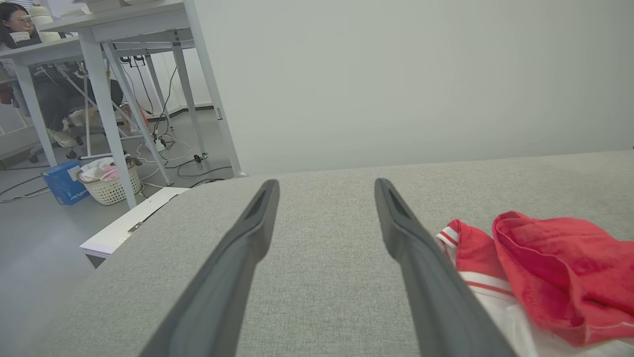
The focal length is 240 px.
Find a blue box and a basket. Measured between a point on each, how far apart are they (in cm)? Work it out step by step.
Blue box: pixel (69, 191), depth ~ 123.9 cm
Basket: pixel (106, 190), depth ~ 115.0 cm
Gap across the image ~ 29.9 cm
Depth gap = 123.9 - 115.0 = 8.9 cm
Distance = sqrt(gap across the image**2 + depth gap**2) = sqrt(29.9**2 + 8.9**2) = 31.2 cm
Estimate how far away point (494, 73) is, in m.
0.558
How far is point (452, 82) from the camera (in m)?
0.578
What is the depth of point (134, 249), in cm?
35.0
